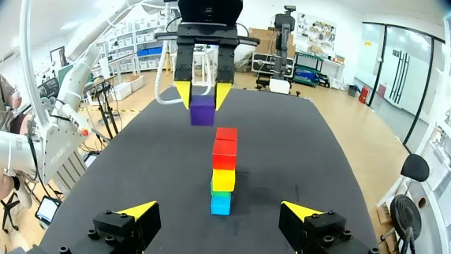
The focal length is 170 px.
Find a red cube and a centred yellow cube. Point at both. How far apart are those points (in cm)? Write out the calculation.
Red cube: at (225, 149), depth: about 22.1 cm
Centred yellow cube: at (223, 178), depth: about 22.6 cm
Difference across the image: about 4.0 cm
Depth difference = 22.6 - 22.1 = 0.5 cm
Total distance = sqrt(difference across the image^2 + depth difference^2) = sqrt(4.0^2 + 0.5^2) = 4.0 cm
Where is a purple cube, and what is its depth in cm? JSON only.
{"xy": [202, 107], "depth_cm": 19.7}
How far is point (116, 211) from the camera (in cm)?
24.6
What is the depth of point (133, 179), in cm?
31.1
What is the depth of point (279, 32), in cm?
189.7
